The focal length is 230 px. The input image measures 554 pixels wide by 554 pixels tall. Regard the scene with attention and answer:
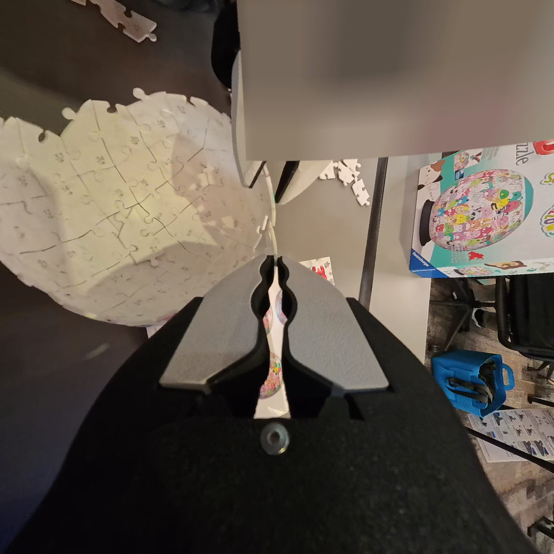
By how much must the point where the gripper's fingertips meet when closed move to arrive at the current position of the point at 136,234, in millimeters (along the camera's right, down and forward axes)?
(-103, -21, 28)

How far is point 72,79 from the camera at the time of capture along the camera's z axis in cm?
16.9

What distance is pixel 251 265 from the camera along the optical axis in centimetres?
11.4

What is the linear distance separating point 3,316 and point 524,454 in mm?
1866

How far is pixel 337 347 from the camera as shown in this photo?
7.4cm

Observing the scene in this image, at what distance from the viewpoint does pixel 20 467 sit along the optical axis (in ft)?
0.475

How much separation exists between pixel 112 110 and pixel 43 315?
163 mm

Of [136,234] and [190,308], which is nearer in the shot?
[190,308]

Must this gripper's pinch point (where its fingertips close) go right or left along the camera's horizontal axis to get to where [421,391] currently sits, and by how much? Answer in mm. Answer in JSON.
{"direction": "right", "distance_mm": 39}

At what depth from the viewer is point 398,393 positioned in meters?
0.062

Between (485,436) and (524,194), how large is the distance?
1.599 meters

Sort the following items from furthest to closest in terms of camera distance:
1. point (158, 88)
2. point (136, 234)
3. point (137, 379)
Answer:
point (158, 88) > point (136, 234) > point (137, 379)

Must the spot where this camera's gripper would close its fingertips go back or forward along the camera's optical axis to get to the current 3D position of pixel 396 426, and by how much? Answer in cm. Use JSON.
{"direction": "back", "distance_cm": 8.8}

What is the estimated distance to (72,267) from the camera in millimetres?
132

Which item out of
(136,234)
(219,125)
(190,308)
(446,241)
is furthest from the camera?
(446,241)

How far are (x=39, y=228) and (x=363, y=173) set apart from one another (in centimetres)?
35.3

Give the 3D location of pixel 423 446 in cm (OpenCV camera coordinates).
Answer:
(3.2, 3.7, 5.1)

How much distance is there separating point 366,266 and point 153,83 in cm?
30.5

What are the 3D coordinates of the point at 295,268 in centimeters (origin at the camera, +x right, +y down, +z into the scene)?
(0.9, -0.4, 11.3)

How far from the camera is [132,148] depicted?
0.488ft

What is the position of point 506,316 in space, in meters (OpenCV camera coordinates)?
(1.254, 0.215, 1.271)

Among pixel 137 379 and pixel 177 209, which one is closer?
pixel 137 379

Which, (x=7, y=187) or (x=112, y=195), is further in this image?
(x=112, y=195)

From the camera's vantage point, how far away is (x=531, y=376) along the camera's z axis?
2759 millimetres

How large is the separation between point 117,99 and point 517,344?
5.759 feet

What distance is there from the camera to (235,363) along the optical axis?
68 mm

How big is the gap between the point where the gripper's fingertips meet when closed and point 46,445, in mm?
192
